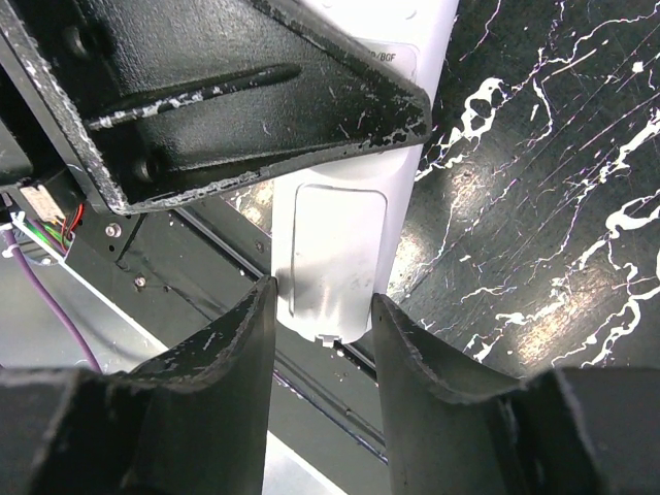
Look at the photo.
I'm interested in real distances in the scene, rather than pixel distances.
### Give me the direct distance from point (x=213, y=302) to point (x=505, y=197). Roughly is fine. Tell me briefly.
Point (x=213, y=302) and point (x=505, y=197) sit about 27 centimetres from each other.

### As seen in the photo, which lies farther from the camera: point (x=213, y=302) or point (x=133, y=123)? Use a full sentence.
Of the two, point (x=213, y=302) and point (x=133, y=123), the farther is point (x=213, y=302).

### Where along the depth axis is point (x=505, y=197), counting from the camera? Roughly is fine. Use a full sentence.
From where the picture was taken, point (x=505, y=197) is about 30 centimetres away.

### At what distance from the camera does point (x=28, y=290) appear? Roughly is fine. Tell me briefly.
In camera coordinates, point (x=28, y=290) has a depth of 43 centimetres.

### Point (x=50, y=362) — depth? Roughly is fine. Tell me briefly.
Point (x=50, y=362) sits 45 centimetres from the camera.

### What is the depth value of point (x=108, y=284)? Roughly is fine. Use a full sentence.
In this image, the depth of point (x=108, y=284) is roughly 40 centimetres.

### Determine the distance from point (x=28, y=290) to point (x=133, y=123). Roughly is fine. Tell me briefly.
Going straight from point (x=28, y=290) to point (x=133, y=123) covers 44 centimetres.

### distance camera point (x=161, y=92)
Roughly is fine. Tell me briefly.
The distance between the lens and point (x=161, y=92) is 9 centimetres.

